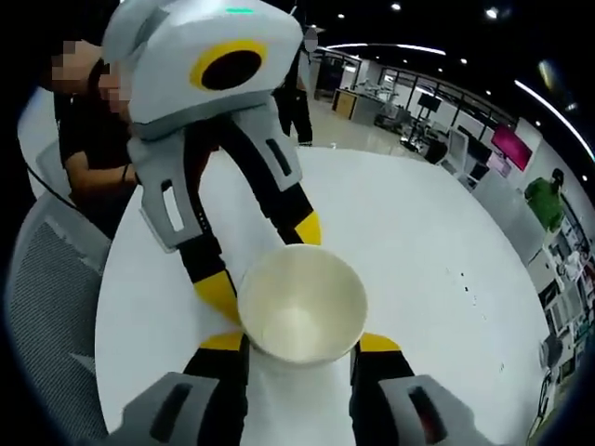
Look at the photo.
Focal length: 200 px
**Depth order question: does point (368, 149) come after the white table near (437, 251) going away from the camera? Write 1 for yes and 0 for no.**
1

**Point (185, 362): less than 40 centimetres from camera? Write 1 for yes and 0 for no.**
1

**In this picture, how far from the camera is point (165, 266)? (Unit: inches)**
8.5

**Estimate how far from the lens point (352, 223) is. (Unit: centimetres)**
32.6

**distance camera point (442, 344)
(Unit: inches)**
7.5

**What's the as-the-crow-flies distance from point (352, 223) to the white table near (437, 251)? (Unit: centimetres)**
19.0

